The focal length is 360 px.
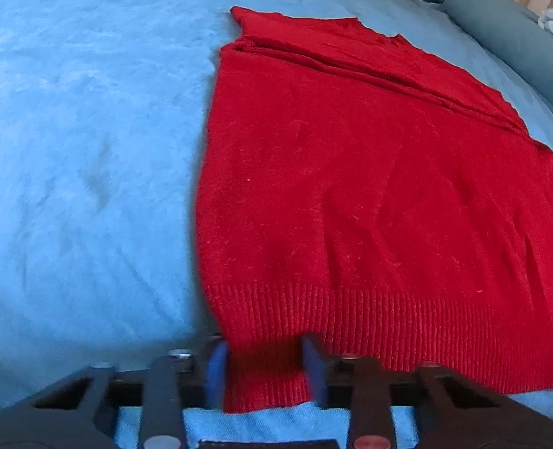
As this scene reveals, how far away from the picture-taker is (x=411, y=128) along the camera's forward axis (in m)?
0.300

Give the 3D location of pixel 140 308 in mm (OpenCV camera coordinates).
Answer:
(-57, 34, 140)

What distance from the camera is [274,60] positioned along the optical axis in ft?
1.098

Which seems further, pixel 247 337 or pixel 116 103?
pixel 116 103

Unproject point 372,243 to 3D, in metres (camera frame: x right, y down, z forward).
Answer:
(0.051, 0.010, 0.185)

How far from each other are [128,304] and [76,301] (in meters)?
0.024

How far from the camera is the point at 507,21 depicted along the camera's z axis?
2.481 feet

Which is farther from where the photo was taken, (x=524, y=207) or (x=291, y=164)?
(x=524, y=207)

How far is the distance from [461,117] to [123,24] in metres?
0.413

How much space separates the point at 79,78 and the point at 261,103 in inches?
6.14

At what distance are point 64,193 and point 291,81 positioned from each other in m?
0.220

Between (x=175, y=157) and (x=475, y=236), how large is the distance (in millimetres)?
203

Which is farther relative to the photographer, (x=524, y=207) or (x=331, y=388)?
(x=524, y=207)

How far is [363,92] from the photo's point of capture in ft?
1.082

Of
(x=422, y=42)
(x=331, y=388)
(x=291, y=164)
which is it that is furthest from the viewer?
(x=422, y=42)

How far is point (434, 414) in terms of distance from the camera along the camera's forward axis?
6.9 cm

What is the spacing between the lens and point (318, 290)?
157 mm

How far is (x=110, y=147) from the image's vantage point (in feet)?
0.654

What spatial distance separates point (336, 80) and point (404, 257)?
22.0cm

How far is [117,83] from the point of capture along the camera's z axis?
0.828ft

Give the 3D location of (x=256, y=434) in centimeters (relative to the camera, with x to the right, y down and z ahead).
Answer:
(-0.7, 8.0, 11.9)

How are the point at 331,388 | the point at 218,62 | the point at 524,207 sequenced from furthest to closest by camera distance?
the point at 218,62 → the point at 524,207 → the point at 331,388

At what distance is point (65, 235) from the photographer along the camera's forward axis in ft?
0.490
